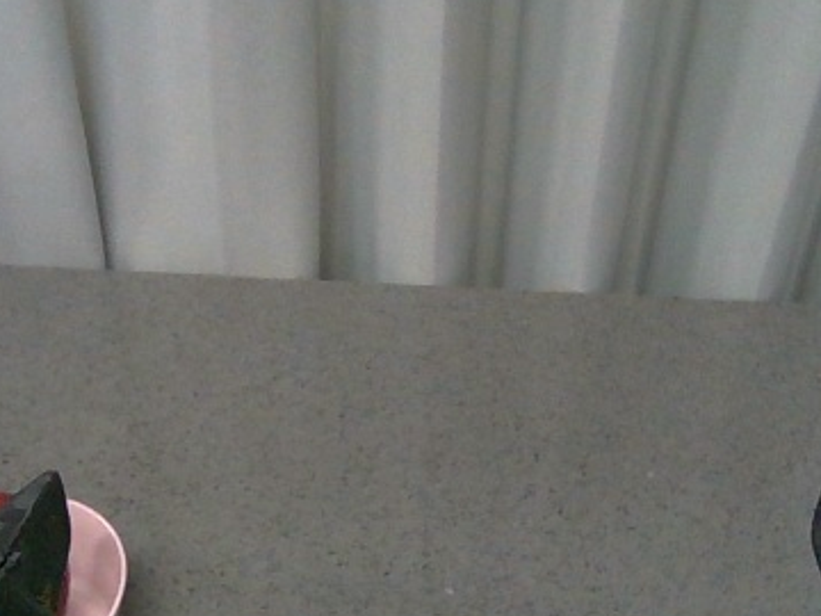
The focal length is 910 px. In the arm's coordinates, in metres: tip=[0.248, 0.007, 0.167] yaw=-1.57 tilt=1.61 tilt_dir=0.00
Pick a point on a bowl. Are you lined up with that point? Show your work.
Bowl: at (90, 598)
Spot straight below the gripper: below the picture
Offset right in the picture ≈ -0.137 m
Offset up in the picture ≈ 0.236 m
Picture right, in the arm's axes = (cos(yaw), sin(yaw)) = (cos(-1.57), sin(-1.57)) = (0.001, -1.000)
Picture up, in the arm's axes = (-sin(yaw), cos(yaw)) = (1.000, 0.001)
Move = offset right · picture right + offset up · picture up = -0.137 · (0.001, -1.000) + 0.236 · (1.000, 0.001) = (0.236, 0.137) m
New position = tip + move = (0.248, 0.007) + (0.236, 0.137) = (0.484, 0.144) m
Length of the move = √(0.236² + 0.137²) = 0.273 m
Lined up (within 0.02 m)? 0.273 ≥ 0.02, so no
